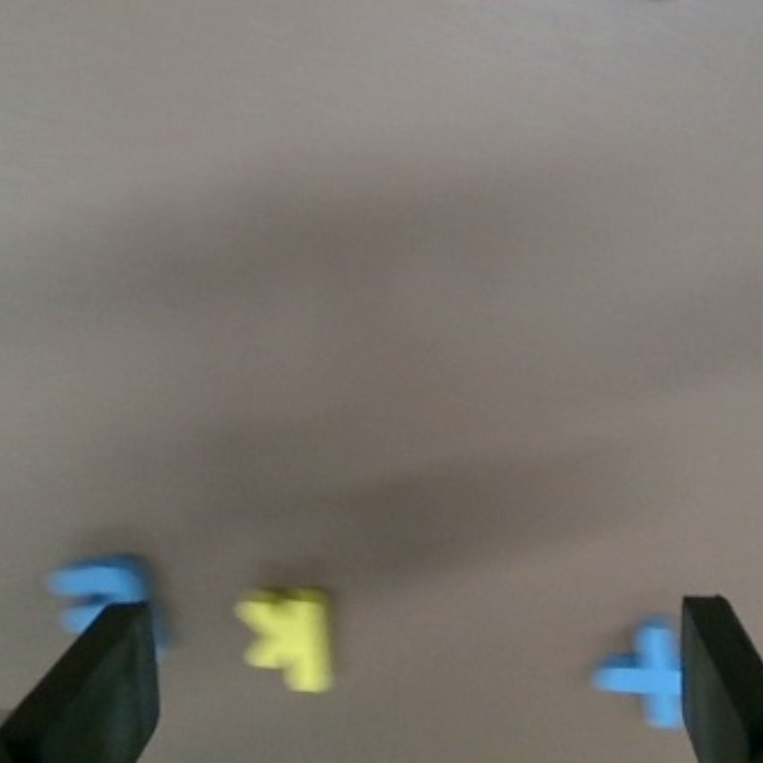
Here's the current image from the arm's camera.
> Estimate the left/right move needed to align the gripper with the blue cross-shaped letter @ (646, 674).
Right 6.6 centimetres.
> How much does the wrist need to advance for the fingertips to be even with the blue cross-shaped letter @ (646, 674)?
~11.4 centimetres.
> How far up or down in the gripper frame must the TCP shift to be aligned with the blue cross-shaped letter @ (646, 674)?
Down 7.9 centimetres.
